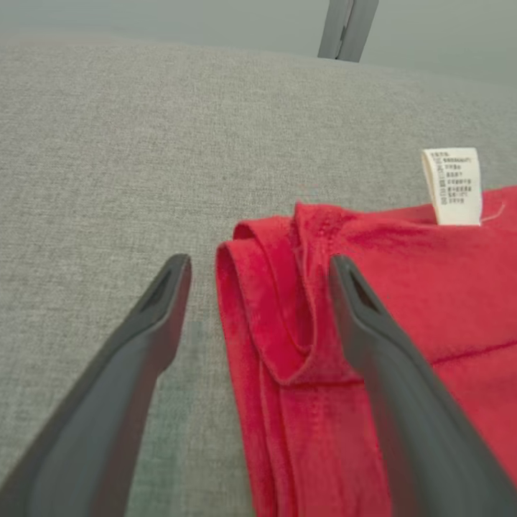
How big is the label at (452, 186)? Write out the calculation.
True size: about 3.0 cm
Edges: (449, 148), (456, 224)
Size in pixels = sqrt((456 - 449)^2 + (224 - 148)^2) = 76 px
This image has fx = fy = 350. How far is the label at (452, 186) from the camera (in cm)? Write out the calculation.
Distance = focal length * true size / size in pixels = 350 * 3.0 / 76 = 13.8 cm
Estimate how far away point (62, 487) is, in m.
0.054
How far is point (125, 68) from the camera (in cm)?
24.3
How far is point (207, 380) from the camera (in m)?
0.114
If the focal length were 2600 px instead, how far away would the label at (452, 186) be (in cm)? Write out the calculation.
Distance = focal length * true size / size in pixels = 2600 * 3.0 / 76 = 102.6 cm
